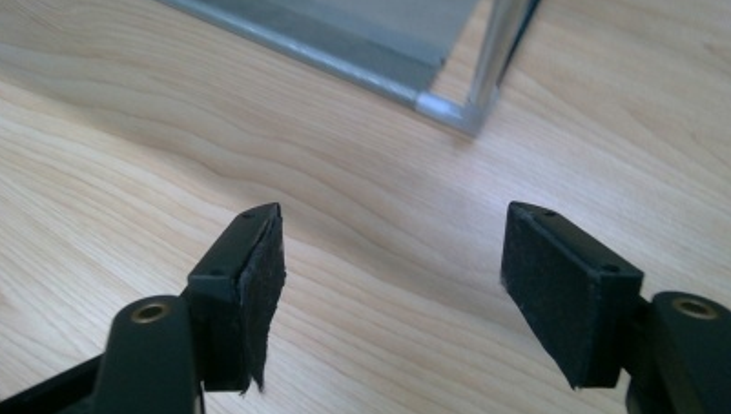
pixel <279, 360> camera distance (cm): 17.8
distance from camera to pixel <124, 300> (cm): 19.0
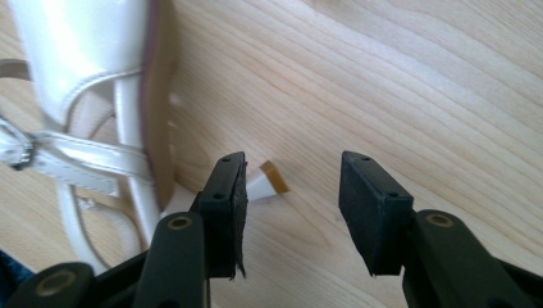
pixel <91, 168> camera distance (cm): 9.6
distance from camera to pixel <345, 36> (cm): 14.4
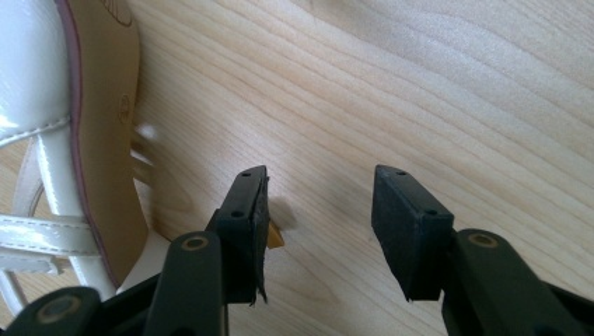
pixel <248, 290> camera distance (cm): 7.5
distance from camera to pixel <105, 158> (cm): 9.6
